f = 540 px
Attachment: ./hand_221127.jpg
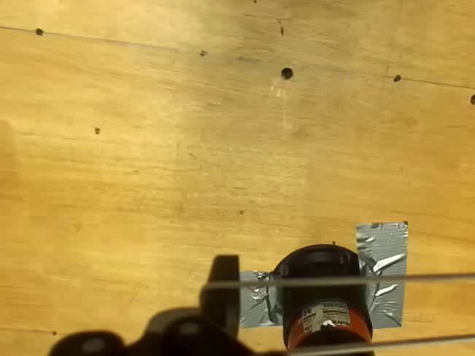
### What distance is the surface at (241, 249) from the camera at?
51.6 centimetres

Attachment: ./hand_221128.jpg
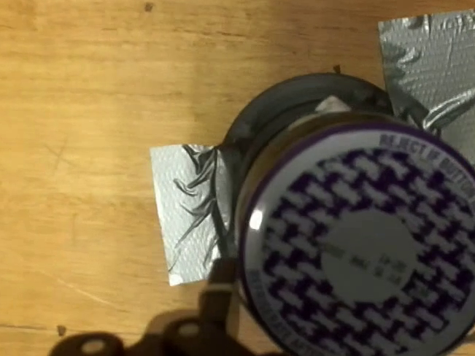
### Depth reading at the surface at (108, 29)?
26.4 centimetres

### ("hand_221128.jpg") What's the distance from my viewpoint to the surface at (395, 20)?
25.2 centimetres

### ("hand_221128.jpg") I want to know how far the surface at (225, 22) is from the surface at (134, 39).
4.4 centimetres

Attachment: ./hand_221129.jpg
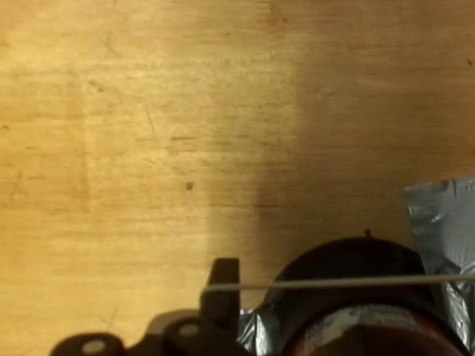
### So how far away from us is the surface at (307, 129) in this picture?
26.7 centimetres

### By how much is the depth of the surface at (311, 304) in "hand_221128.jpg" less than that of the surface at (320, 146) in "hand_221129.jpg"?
13.6 centimetres

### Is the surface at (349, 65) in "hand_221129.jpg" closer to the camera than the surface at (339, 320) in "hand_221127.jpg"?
Yes

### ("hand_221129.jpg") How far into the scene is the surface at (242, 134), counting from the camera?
27.2 centimetres

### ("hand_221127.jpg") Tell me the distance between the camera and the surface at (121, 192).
49.9 centimetres

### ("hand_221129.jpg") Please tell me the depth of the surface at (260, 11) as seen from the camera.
26.8 centimetres

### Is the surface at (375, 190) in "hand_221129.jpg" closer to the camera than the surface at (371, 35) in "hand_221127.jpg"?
Yes

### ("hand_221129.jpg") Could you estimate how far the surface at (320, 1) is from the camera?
26.3 centimetres

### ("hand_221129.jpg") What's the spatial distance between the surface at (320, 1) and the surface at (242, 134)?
7.5 centimetres

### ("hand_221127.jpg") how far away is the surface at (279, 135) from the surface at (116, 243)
19.0 centimetres

